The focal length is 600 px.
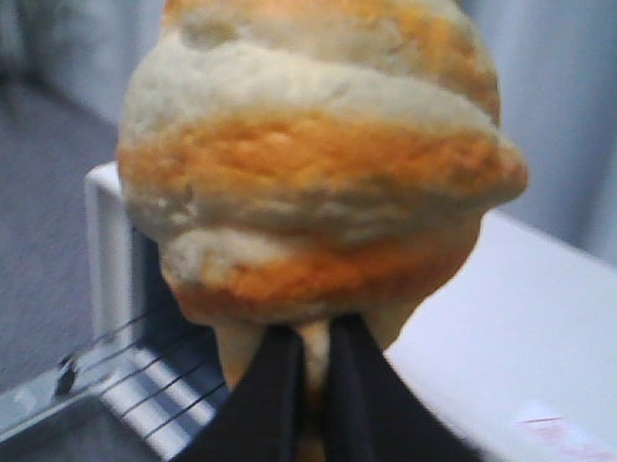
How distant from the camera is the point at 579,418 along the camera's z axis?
0.926 ft

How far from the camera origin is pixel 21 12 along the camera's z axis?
3.436ft

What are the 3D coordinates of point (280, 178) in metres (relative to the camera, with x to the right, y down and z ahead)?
(-0.005, -0.008, 0.096)

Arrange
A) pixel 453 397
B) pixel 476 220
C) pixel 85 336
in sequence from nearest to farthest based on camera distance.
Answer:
pixel 476 220, pixel 453 397, pixel 85 336

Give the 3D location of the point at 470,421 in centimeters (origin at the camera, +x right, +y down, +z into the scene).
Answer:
(7.2, 8.4, 27.4)

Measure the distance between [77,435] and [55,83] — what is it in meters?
0.754

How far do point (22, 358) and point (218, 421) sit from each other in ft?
1.655

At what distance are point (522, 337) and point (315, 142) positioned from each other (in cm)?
26.6

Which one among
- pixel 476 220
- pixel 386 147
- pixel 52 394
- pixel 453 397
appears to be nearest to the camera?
pixel 386 147

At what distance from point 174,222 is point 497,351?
24.5 centimetres

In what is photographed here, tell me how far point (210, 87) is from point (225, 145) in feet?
0.037

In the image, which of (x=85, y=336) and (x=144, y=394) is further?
(x=85, y=336)

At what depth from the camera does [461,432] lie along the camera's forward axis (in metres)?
0.272

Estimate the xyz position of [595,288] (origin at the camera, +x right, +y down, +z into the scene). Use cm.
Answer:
(17.9, 3.6, 37.9)

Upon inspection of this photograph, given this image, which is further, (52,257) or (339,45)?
(52,257)

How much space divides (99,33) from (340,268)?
0.917 metres

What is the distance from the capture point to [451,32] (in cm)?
11.0

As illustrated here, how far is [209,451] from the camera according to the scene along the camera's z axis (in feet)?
0.238

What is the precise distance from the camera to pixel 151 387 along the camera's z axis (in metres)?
0.468

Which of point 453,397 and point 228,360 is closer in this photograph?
point 228,360

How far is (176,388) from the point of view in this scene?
469 mm

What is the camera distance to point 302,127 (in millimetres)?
96

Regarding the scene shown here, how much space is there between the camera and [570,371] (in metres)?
0.309
